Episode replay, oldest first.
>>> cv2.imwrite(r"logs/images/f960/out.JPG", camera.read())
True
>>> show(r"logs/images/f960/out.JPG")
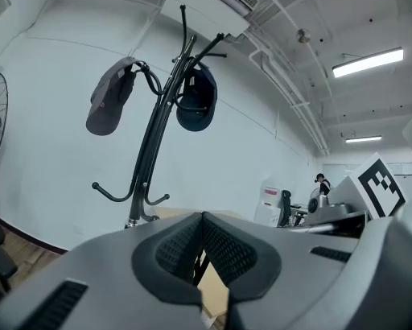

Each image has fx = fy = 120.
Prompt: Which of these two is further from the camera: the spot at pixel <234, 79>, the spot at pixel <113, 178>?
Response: the spot at pixel <234, 79>

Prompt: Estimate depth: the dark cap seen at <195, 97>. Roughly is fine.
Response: roughly 43 centimeters

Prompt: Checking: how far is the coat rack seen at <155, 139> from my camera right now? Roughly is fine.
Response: roughly 33 centimeters

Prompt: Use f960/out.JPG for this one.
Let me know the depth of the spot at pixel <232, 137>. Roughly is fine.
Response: roughly 164 centimeters

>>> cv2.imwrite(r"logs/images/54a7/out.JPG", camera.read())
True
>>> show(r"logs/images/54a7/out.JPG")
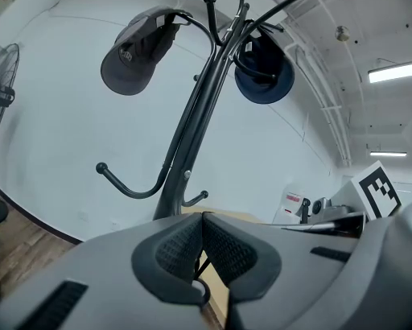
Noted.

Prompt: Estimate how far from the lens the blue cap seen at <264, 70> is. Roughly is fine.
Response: roughly 26 centimeters

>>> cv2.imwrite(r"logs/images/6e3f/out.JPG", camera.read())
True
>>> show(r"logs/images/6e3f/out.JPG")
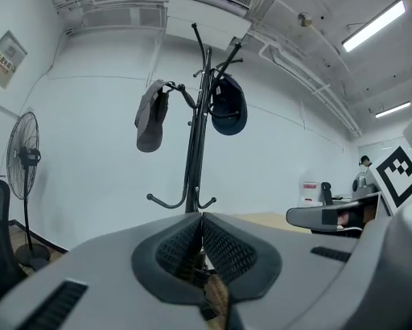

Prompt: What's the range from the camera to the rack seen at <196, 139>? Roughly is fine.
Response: roughly 40 centimeters

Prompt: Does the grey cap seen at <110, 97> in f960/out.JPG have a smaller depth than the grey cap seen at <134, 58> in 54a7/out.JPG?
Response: no

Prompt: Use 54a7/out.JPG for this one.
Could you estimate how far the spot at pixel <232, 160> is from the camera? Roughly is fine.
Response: roughly 129 centimeters

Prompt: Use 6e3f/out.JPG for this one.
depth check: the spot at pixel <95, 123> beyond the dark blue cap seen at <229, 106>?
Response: yes

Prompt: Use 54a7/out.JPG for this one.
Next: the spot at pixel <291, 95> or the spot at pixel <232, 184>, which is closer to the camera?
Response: the spot at pixel <232, 184>

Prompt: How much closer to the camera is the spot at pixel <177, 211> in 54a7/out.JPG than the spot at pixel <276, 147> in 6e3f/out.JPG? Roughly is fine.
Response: 144 centimeters

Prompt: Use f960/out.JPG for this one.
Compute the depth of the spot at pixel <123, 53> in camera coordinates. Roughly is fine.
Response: roughly 84 centimeters

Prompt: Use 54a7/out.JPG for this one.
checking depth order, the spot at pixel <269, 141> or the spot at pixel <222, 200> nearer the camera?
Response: the spot at pixel <222, 200>

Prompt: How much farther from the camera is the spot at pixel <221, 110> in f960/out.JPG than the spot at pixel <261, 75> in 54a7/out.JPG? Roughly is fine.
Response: 131 centimeters

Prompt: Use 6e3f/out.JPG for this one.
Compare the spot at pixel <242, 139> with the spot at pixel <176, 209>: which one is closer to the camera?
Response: the spot at pixel <176, 209>

